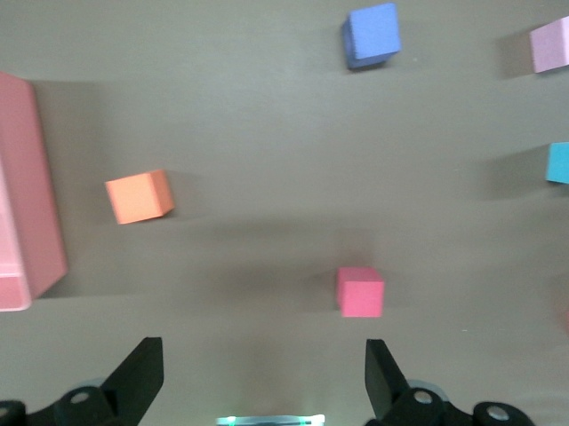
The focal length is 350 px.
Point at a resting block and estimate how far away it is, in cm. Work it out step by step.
Position in the image: (360, 284)
Endpoints: (360, 267), (360, 316)
Size in pixels = 316 - 267 = 49 px
Actual size ≈ 7.8 cm
Depth = focal length * actual size / size in pixels = 350 * 7.8 / 49 = 55.7 cm
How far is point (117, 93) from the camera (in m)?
0.502
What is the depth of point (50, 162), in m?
0.522
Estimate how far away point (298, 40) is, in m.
0.492
